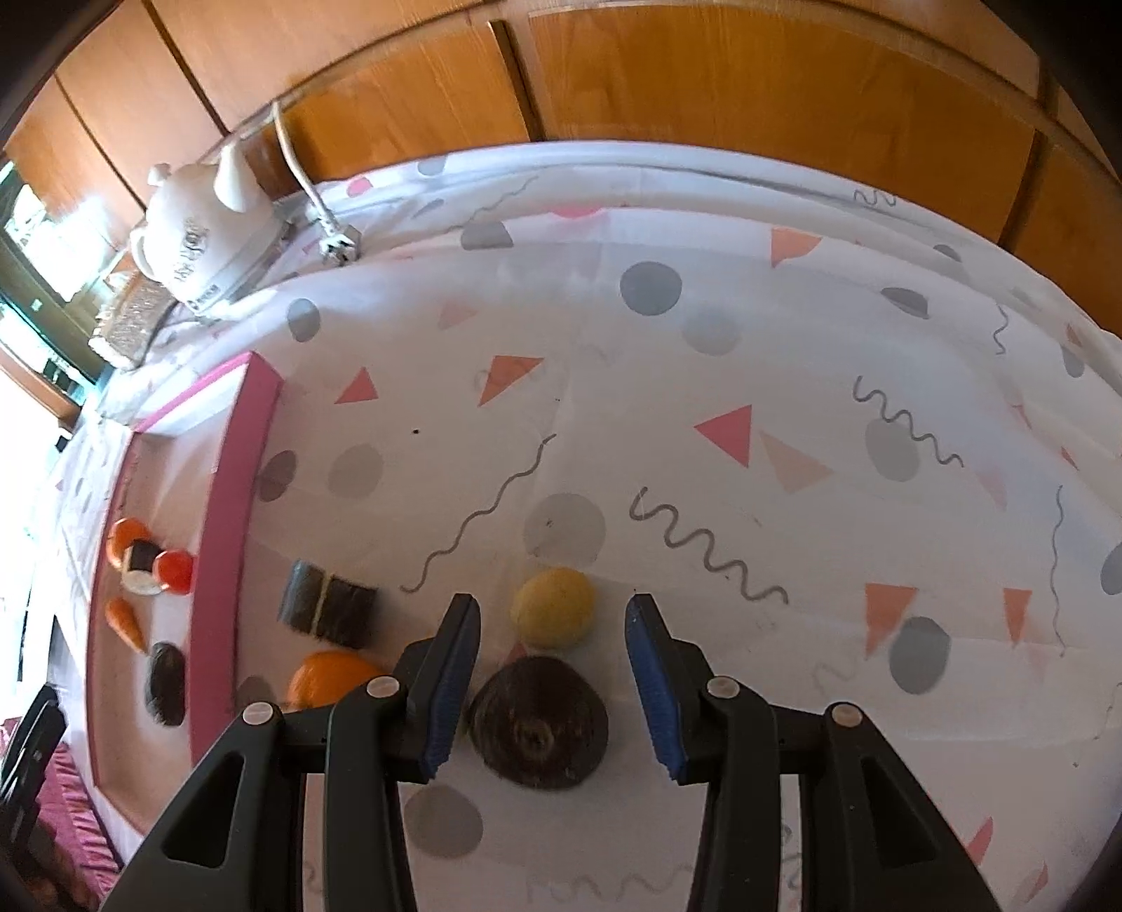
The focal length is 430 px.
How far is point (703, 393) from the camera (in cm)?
17.3
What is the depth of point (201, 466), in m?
0.22
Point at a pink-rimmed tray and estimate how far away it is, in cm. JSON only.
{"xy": [231, 519], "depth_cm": 17.7}
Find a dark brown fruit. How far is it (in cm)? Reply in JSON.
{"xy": [539, 729], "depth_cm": 11.4}
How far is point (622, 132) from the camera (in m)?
0.23
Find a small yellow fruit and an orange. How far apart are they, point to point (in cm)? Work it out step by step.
Small yellow fruit: pixel (554, 607), depth ≈ 13.2 cm
Orange: pixel (326, 684), depth ≈ 11.9 cm
Difference in the image plane ≈ 8.1 cm
Depth difference = 13.2 - 11.9 = 1.3 cm
Straight-line distance = √(difference in the image plane² + depth difference²) = √(8.1² + 1.3²) = 8.2 cm
